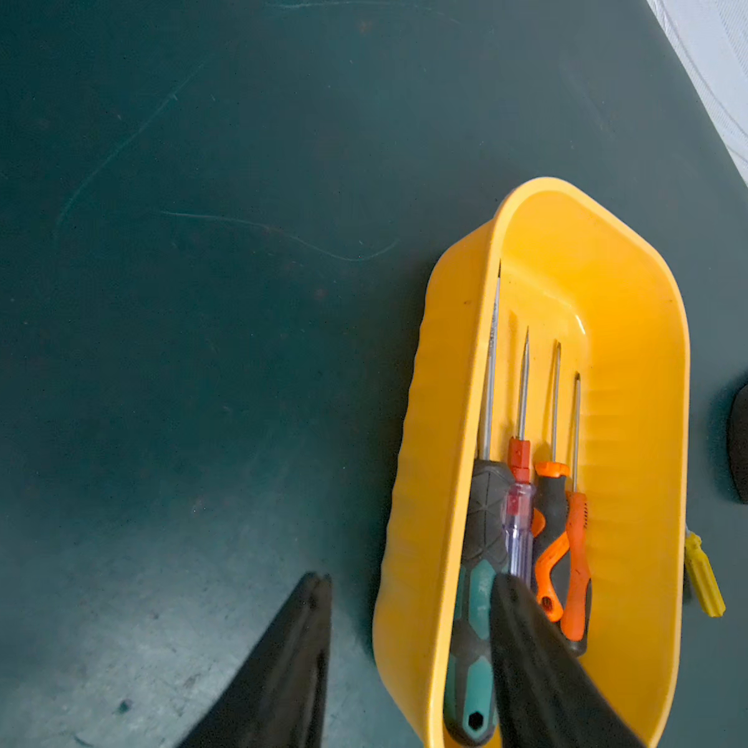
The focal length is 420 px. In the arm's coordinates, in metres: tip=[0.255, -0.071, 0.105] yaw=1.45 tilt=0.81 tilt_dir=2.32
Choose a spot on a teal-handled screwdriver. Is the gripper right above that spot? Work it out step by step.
Teal-handled screwdriver: at (470, 710)
Spot straight below the gripper: (286, 518)
Gap right in the picture ≈ 0.060 m
Gap up in the picture ≈ -0.067 m
Picture right, in the arm's axes = (cos(yaw), sin(yaw)) = (cos(1.45), sin(1.45)) = (0.121, 0.993)
Picture up, in the arm's axes = (-sin(yaw), cos(yaw)) = (-0.993, 0.121)
Move = gap right × picture right + gap up × picture up = 0.060 × (0.121, 0.993) + (-0.067) × (-0.993, 0.121) = (0.074, 0.051) m
New position = tip + move = (0.255, -0.071) + (0.074, 0.051) = (0.329, -0.020) m
Distance to move = √(0.074² + 0.051²) = 0.090 m
Lined up (within 0.02 m)? 0.090 ≥ 0.02, so no
